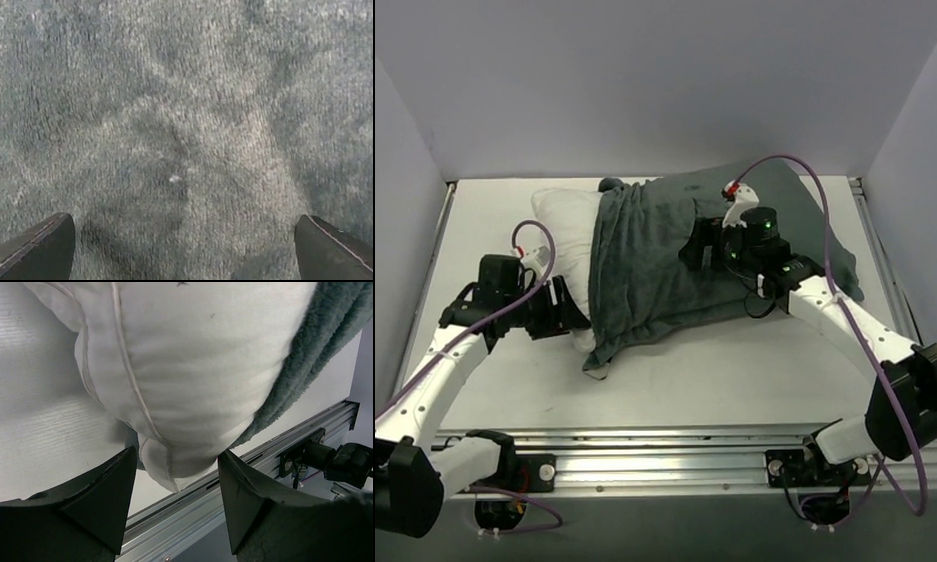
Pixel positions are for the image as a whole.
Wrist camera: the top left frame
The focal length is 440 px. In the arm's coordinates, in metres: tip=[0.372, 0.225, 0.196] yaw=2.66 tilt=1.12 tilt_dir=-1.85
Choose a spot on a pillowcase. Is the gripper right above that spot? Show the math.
Pillowcase: at (188, 98)
Going straight down, the gripper lands at: (176, 216)
Error right in the picture ~ 0.010 m
Error up in the picture ~ 0.036 m
Picture right, in the arm's axes = (cos(yaw), sin(yaw)) = (cos(2.66), sin(2.66)) = (-0.886, 0.463)
Picture up, in the arm's axes = (-sin(yaw), cos(yaw)) = (-0.463, -0.886)
Move = error right * picture right + error up * picture up = 0.010 * (-0.886, 0.463) + 0.036 * (-0.463, -0.886) = (-0.026, -0.027) m
Goal = tip + move = (0.372, 0.225) + (-0.026, -0.027) = (0.346, 0.198) m
Distance to move = sqrt((-0.026)**2 + (-0.027)**2) = 0.037 m
Lined up (within 0.02 m)? 0.037 >= 0.02, so no
